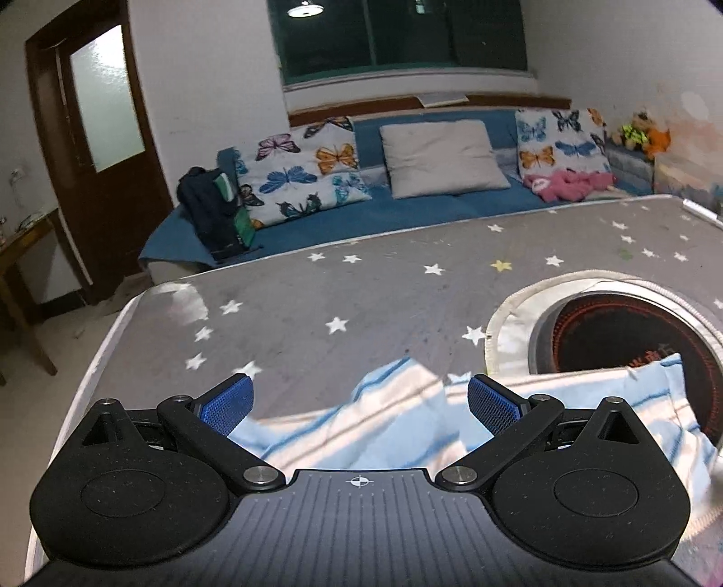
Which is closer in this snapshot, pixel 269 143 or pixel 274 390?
pixel 274 390

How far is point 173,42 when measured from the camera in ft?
4.040

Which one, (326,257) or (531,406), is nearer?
(531,406)

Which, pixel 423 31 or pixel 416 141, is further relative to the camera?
pixel 423 31

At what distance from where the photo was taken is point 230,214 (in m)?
1.195

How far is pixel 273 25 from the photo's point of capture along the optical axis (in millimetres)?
1793

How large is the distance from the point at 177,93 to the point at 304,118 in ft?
2.514

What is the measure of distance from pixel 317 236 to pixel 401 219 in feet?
1.142

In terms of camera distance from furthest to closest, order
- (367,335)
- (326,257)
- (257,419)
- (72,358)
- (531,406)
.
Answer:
(72,358) → (326,257) → (367,335) → (257,419) → (531,406)

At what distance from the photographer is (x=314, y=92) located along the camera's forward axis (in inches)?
77.39

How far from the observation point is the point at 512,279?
0.358 m

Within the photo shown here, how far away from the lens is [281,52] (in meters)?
1.927

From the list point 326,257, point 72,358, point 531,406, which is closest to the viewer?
point 531,406

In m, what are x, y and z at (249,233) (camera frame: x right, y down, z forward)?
(-0.469, -0.271, 1.339)

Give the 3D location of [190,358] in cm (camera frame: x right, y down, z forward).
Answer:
(-17.9, 6.2, 32.0)

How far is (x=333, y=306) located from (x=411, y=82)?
231.0cm

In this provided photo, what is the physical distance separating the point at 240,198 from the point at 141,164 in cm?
108.1

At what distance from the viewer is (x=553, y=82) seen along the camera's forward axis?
200.7 cm

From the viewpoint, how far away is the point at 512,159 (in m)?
1.714

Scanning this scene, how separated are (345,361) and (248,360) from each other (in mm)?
95

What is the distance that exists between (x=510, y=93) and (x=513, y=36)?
0.749 meters

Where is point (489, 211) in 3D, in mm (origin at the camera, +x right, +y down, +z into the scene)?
(529, -369, 1335)

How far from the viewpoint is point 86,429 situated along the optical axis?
0.221 feet
